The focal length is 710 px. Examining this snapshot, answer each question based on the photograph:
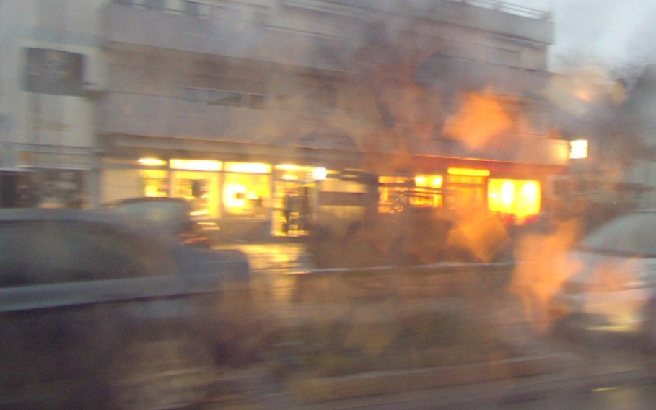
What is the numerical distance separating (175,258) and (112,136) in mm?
20367

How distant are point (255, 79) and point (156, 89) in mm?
3734

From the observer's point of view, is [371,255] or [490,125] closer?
[371,255]

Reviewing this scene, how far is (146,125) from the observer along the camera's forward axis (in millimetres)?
23658

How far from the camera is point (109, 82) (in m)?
24.6

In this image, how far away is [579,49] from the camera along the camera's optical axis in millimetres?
14040

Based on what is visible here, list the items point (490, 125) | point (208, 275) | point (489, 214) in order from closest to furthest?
point (208, 275), point (489, 214), point (490, 125)

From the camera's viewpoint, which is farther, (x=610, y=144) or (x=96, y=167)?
(x=96, y=167)

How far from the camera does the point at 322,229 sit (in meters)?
11.3

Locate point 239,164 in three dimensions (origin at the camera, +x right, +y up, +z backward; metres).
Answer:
(-3.26, 1.47, -26.78)

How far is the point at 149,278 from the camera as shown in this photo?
5.12 meters

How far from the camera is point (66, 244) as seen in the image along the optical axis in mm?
4981

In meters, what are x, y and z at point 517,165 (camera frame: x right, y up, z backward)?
(8.47, 1.69, -31.40)

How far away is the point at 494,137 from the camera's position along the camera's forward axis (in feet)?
100

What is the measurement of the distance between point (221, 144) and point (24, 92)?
253 inches

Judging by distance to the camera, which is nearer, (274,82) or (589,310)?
(589,310)

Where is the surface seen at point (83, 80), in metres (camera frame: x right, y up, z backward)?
(-8.07, 3.98, -24.08)

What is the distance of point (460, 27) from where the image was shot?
278 inches

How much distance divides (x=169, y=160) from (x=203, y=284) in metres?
20.9

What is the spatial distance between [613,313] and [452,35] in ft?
10.7

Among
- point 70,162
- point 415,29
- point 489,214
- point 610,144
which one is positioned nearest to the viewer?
point 415,29

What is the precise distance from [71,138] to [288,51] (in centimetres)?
797

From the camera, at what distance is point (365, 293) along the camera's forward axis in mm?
10521
